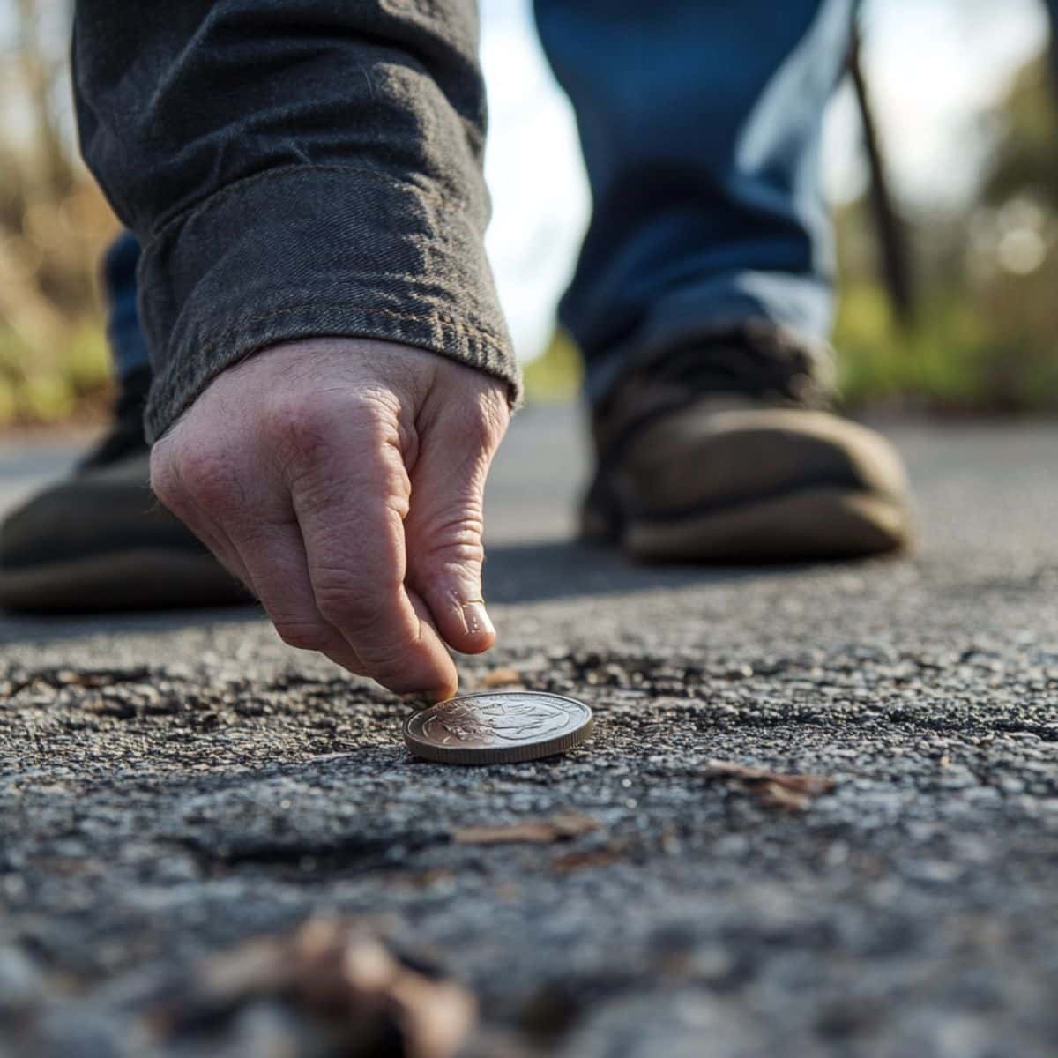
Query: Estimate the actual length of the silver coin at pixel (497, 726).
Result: Approx. 51 mm.
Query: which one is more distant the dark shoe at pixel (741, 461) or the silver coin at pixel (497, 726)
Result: The dark shoe.
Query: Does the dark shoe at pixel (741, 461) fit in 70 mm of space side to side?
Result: No.
